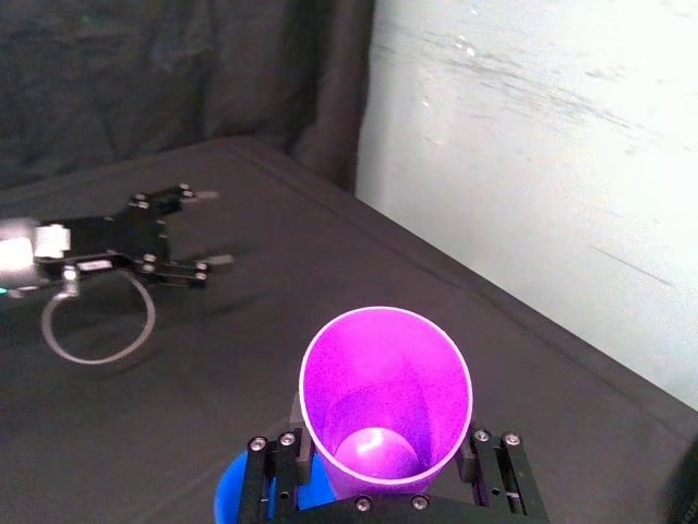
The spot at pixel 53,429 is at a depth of 0.360 m.
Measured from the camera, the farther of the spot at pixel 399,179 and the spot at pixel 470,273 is the spot at pixel 399,179.
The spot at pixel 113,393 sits 0.390 m from the camera.
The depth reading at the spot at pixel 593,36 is 0.578 m.
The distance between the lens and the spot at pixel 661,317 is 0.643 m.
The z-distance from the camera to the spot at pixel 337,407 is 0.187 m.
